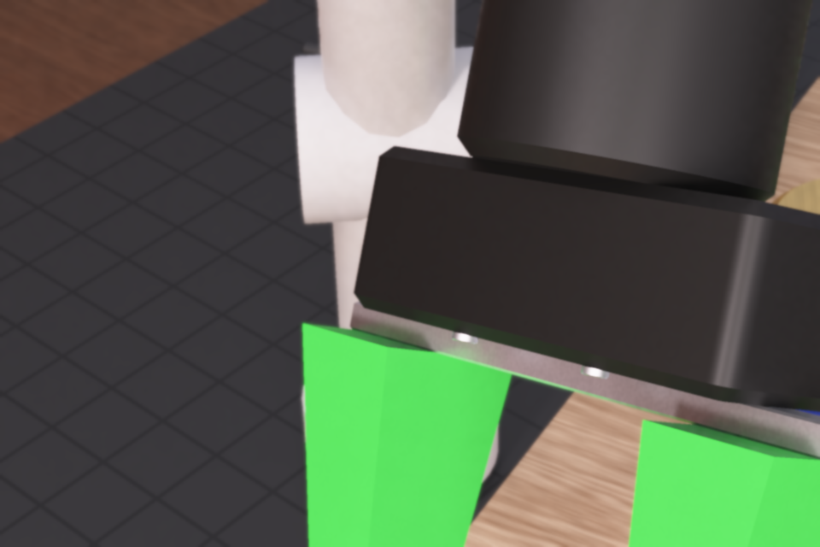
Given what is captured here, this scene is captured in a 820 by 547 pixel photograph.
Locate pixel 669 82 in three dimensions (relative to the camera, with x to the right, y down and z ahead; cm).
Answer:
(4.4, -3.2, 30.4)

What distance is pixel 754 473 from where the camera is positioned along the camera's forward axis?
281 mm

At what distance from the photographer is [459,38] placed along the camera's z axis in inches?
37.46

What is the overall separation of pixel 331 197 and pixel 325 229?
22.7 cm

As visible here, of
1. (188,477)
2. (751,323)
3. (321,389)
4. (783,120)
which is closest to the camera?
(751,323)

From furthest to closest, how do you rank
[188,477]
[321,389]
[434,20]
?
[188,477] → [434,20] → [321,389]

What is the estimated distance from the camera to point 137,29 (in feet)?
8.43

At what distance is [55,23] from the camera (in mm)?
2589

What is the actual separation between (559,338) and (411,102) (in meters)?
0.27

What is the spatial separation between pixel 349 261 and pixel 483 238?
0.959 feet

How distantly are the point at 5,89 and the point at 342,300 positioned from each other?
1.90m

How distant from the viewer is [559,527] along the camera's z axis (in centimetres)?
66.3

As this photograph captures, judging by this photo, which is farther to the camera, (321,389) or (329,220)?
(329,220)

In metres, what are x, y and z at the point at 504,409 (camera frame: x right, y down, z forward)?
(0.038, 0.054, 0.716)

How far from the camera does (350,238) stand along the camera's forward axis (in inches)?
24.23

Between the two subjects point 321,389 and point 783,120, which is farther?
point 321,389

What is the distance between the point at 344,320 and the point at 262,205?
0.20 metres

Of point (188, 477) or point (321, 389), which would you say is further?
point (188, 477)

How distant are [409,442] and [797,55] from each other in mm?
106

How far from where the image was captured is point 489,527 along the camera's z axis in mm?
664

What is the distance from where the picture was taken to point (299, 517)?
671 millimetres

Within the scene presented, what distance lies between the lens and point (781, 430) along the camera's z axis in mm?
293

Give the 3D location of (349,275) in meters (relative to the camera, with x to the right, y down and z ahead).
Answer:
(-0.021, 0.001, 0.626)
